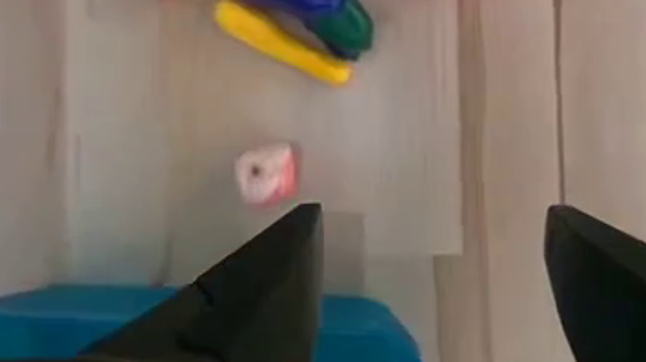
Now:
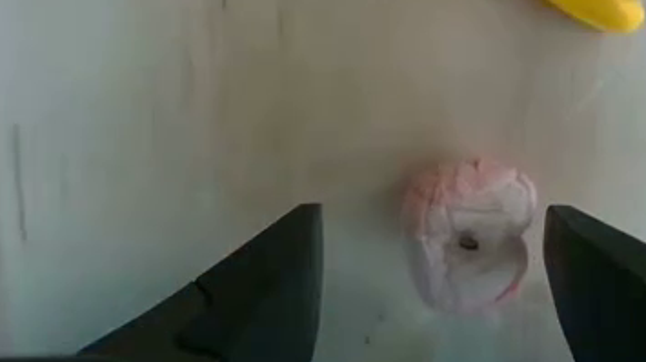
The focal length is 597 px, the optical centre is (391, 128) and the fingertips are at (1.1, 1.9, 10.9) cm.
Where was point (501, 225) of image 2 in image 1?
[271, 163]
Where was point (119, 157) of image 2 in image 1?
[122, 147]
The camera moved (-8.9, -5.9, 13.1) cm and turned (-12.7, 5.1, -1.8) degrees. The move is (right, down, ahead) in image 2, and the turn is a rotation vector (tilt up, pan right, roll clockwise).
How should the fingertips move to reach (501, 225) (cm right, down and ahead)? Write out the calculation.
Match in image 1: (271, 163)
Lens distortion: small
Without the rotation = (271, 163) rotated by (12.7, -5.1, 1.8) degrees = (214, 24)
Disparity in x = 214 - 501 = -287 px
Pixels from centre = 214 - 391 = -177 px
Depth = (focal length × move right - pixels from centre × move ahead) / disparity = (597 × (-8.9) - (-177) × 13.1) / (-287) = (-5313.3 - (-2318.7)) / (-287) = -2994.6 / (-287) = 10.4 cm
Right of the camera = (x - centre x) × depth / focal length = (501 - 391) × 10.4 / 597 = 1.9 cm
Down from the camera = (y - centre y) × depth / focal length = (225 - 128) × 10.4 / 597 = 1.7 cm
Offset = (right, down, depth) - fingertips = (1.9, 1.7, 10.4) - (1.1, 1.9, 10.9) = (0.8, -0.2, -0.5) cm
Between the fingers? yes
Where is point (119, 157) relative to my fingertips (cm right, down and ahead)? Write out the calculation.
Match in image 1: (122, 147)
Lens distortion: small
Without the rotation = (122, 147) rotated by (12.7, -5.1, 1.8) degrees = (50, 1)
Disparity in y = 1 - 157 = -156 px
Pixels from centre = 1 - 128 = -127 px
Depth = (focal length × move down - pixels from centre × move ahead) / disparity = (597 × (-5.9) - (-127) × 13.1) / (-156) = (-3522.3 - (-1663.7)) / (-156) = -1858.6 / (-156) = 11.9 cm
Right of the camera = (x - centre x) × depth / focal length = (119 - 391) × 11.9 / 597 = -5.4 cm
Down from the camera = (y - centre y) × depth / focal length = (157 - 128) × 11.9 / 597 = 0.6 cm
Offset = (right, down, depth) - fingertips = (-5.4, 0.6, 11.9) - (1.1, 1.9, 10.9) = (-6.5, -1.3, 1.0) cm
Between the fingers? no
